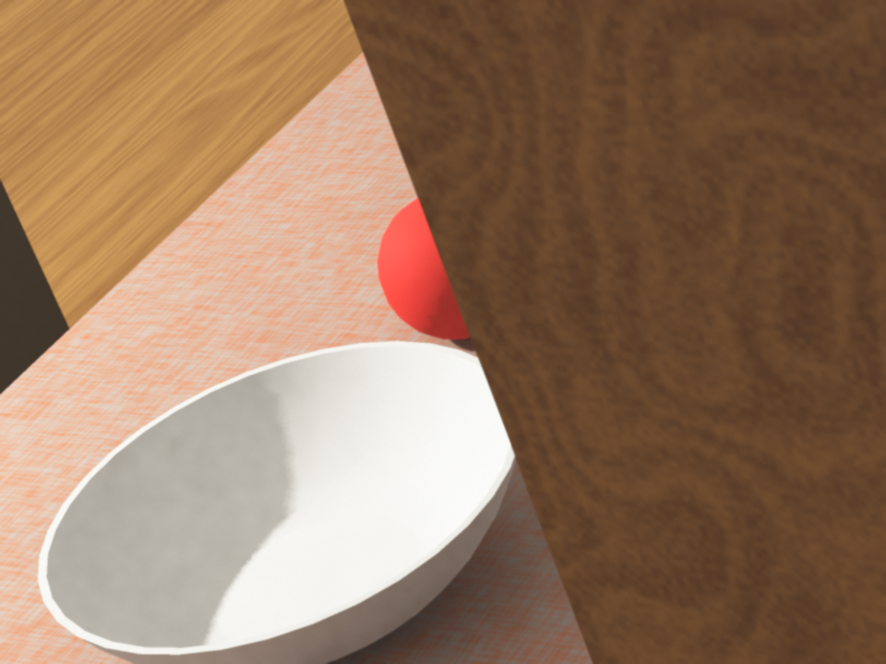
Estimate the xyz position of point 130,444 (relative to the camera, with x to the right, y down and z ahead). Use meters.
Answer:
(-0.116, 0.042, 0.984)

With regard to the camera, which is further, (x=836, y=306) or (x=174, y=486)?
(x=174, y=486)

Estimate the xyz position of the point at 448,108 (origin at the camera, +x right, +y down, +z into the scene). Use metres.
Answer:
(0.001, -0.042, 0.501)

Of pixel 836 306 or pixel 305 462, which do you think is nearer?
pixel 836 306

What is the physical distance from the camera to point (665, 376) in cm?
51.2

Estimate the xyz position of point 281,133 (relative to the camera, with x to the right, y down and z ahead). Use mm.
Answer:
(-79, -98, 1300)

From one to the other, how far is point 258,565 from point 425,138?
0.48m

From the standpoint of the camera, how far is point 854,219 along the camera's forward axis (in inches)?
18.22

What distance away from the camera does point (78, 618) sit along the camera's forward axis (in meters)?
0.91

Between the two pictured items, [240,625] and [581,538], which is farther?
[240,625]

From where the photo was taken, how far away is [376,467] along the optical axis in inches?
38.66

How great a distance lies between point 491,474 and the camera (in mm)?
928

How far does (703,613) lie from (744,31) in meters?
0.14

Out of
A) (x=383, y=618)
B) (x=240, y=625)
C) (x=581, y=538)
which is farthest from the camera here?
(x=240, y=625)

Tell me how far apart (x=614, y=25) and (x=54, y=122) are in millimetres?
2680

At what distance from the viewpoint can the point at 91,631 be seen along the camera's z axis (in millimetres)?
904

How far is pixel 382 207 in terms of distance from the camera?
119.4 cm

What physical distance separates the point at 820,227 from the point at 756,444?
0.190 feet

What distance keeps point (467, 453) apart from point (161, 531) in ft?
0.39

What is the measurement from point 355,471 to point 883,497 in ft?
1.64

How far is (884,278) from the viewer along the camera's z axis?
467 millimetres

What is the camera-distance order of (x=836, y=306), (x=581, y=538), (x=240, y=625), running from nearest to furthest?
(x=836, y=306) < (x=581, y=538) < (x=240, y=625)

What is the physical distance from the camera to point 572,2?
0.47 meters
